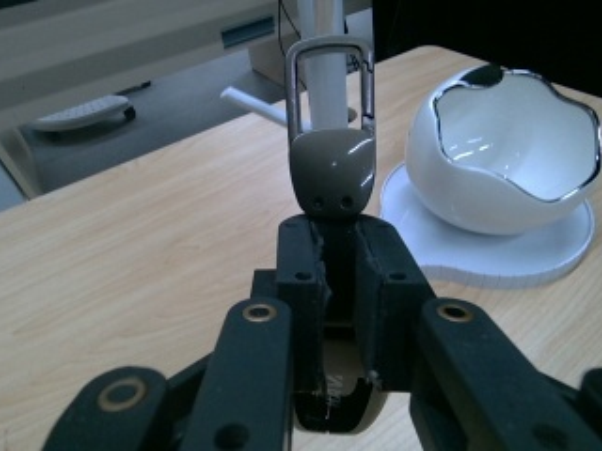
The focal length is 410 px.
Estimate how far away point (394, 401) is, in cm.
24.8
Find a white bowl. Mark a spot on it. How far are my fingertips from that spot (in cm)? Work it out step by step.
Where the fingertips would meet: pixel (326, 252), depth ~ 11.4 cm
White bowl: pixel (503, 149), depth ~ 34.8 cm
Forward = object depth - fingertip depth = 34.8 - 11.4 = 23.4 cm
Right of the fingertips ~ 17.1 cm
Down from the fingertips ~ -7.3 cm
Total distance = sqrt(forward**2 + right**2 + down**2) = sqrt(23.4**2 + 17.1**2 + (-7.3)**2) = 29.9 cm
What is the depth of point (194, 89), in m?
2.056
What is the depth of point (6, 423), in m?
0.264
